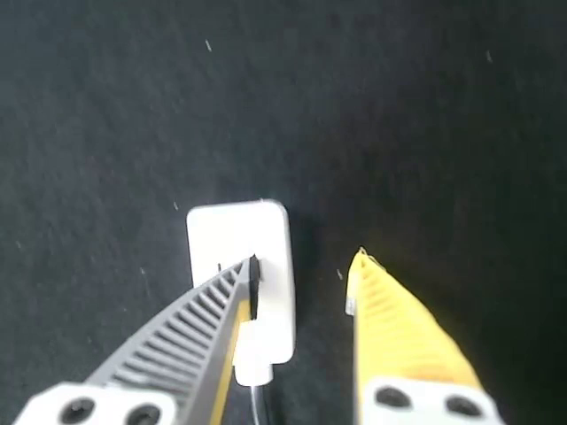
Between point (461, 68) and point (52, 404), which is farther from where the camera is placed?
point (461, 68)

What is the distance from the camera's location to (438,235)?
0.418ft

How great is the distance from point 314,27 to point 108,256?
102 mm

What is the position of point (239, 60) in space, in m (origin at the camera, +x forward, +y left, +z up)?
(0.131, 0.011, 0.048)

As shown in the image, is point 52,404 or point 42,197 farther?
point 42,197

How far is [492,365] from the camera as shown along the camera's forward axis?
0.128m

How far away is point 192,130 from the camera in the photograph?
0.134 m

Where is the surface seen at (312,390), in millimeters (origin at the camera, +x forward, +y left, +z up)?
(134, -13, -61)

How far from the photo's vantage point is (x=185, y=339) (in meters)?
0.093

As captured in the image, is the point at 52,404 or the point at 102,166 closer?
the point at 52,404

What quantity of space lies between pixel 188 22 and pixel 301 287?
0.095m

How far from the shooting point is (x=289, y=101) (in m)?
0.130

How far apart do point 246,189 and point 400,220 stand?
0.051 metres

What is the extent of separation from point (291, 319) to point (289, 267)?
17 millimetres

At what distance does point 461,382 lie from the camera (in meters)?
0.079

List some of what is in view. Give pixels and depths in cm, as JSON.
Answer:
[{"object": "flat white outlet socket", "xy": [236, 240], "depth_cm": 12.9}]

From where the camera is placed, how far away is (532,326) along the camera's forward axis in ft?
0.413

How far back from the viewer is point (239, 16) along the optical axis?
13.1 cm
